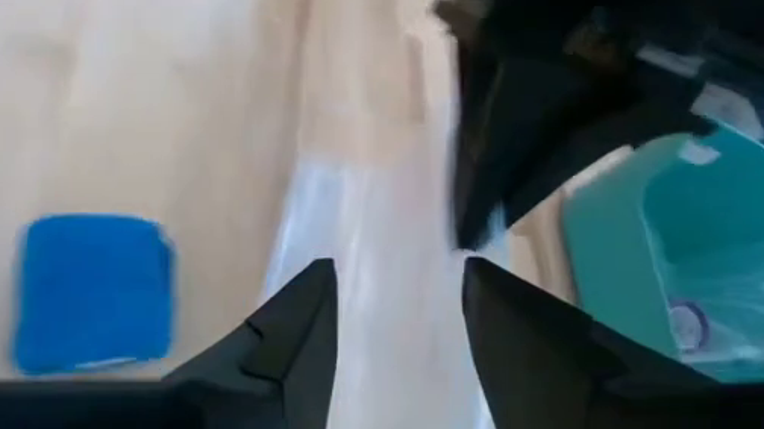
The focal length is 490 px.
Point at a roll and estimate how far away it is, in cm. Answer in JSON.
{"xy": [94, 290], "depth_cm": 17.3}
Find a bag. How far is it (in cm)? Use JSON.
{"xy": [363, 238], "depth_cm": 30.7}
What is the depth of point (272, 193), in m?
0.28
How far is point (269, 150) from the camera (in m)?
0.29
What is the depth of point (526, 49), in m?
0.12
